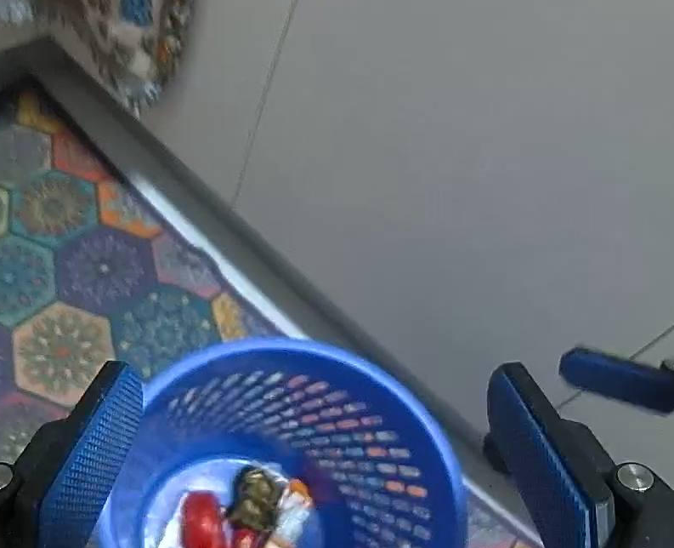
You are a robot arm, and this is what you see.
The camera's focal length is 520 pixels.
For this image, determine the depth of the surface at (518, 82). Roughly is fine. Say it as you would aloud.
three hundred sixty-four millimetres
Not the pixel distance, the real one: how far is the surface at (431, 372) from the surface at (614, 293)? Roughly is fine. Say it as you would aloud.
two hundred forty-six millimetres
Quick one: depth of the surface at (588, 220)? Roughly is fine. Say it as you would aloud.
three hundred eighty-three millimetres
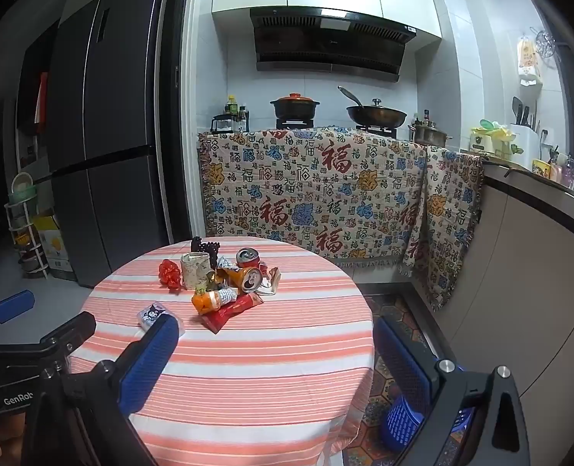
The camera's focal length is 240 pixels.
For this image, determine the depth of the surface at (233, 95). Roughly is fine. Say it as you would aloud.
one thousand fifty-one millimetres
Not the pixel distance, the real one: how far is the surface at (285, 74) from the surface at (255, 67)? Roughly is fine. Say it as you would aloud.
one hundred seventy-one millimetres
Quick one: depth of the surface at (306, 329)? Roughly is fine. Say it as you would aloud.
three hundred eighty-five millimetres
